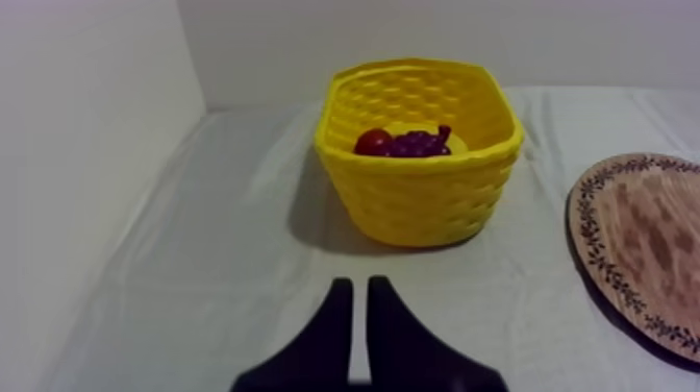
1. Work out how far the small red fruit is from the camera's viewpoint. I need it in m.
around 0.472 metres
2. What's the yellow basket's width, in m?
around 0.176 metres
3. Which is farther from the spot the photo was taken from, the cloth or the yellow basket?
the cloth
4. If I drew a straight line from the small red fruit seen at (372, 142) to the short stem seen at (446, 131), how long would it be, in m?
around 0.089 metres
